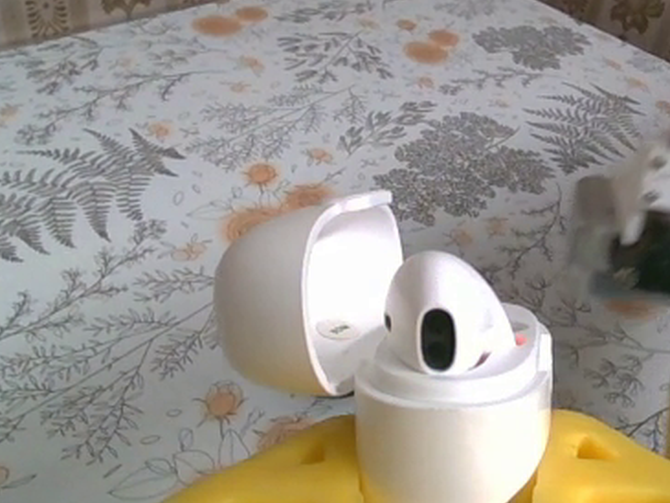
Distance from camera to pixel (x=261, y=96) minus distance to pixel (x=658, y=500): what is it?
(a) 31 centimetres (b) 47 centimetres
b
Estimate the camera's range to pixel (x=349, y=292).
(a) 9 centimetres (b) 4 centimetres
a
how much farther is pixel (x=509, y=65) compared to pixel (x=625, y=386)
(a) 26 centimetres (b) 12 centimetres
a
